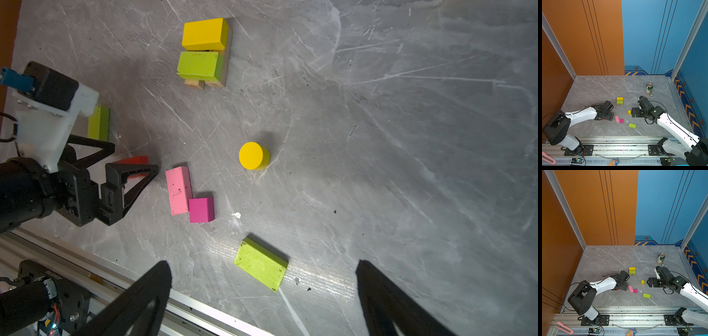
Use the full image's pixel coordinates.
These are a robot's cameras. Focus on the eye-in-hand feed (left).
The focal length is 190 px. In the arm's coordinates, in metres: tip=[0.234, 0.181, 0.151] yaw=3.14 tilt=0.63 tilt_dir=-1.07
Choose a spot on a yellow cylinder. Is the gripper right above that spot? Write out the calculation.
Yellow cylinder: pixel (254, 155)
Going straight down, the gripper lands at: (299, 217)
Error right in the image ~ -0.046 m
Error up in the image ~ 0.068 m
Image right, in the arm's axes = (cos(yaw), sin(yaw)) = (cos(3.14), sin(3.14)) = (-1.000, 0.002)
Image up, in the arm's axes = (-sin(yaw), cos(yaw)) = (-0.002, -1.000)
Move = error right * image right + error up * image up = -0.046 * (-1.000, 0.002) + 0.068 * (-0.002, -1.000) = (0.046, -0.068) m
Goal = tip + move = (0.234, 0.181) + (0.046, -0.068) = (0.280, 0.113) m
Distance to move = sqrt(0.046**2 + (-0.068)**2) = 0.082 m
Lined up (within 0.02 m)? 0.082 >= 0.02, so no
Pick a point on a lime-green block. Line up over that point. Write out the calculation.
Lime-green block: pixel (200, 65)
Going straight down, the gripper lands at: (299, 217)
Error right in the image ~ -0.118 m
Error up in the image ~ 0.180 m
Image right, in the arm's axes = (cos(yaw), sin(yaw)) = (cos(3.14), sin(3.14)) = (-1.000, 0.002)
Image up, in the arm's axes = (-sin(yaw), cos(yaw)) = (-0.002, -1.000)
Move = error right * image right + error up * image up = -0.118 * (-1.000, 0.002) + 0.180 * (-0.002, -1.000) = (0.118, -0.180) m
Goal = tip + move = (0.234, 0.181) + (0.118, -0.180) = (0.352, 0.001) m
Distance to move = sqrt(0.118**2 + (-0.180)**2) = 0.215 m
Already lined up (within 0.02 m)? 0.215 >= 0.02, so no
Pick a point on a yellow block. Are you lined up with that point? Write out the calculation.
Yellow block: pixel (205, 33)
Going straight down, the gripper lands at: (299, 217)
Error right in the image ~ -0.112 m
Error up in the image ~ 0.220 m
Image right, in the arm's axes = (cos(yaw), sin(yaw)) = (cos(3.14), sin(3.14)) = (-1.000, 0.002)
Image up, in the arm's axes = (-sin(yaw), cos(yaw)) = (-0.002, -1.000)
Move = error right * image right + error up * image up = -0.112 * (-1.000, 0.002) + 0.220 * (-0.002, -1.000) = (0.112, -0.220) m
Goal = tip + move = (0.234, 0.181) + (0.112, -0.220) = (0.346, -0.039) m
Distance to move = sqrt(0.112**2 + (-0.220)**2) = 0.247 m
Lined up (within 0.02 m)? 0.247 >= 0.02, so no
